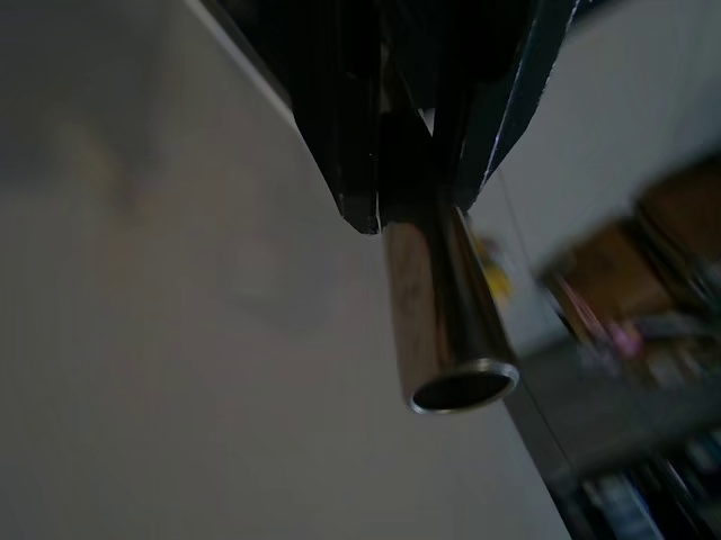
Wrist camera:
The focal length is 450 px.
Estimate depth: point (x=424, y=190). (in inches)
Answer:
3.1
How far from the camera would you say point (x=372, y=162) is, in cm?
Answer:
7.4
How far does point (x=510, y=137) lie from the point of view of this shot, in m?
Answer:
0.073
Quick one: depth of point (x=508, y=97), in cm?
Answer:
6.5
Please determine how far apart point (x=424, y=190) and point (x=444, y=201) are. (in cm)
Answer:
0.4
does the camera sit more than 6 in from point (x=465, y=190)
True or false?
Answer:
false
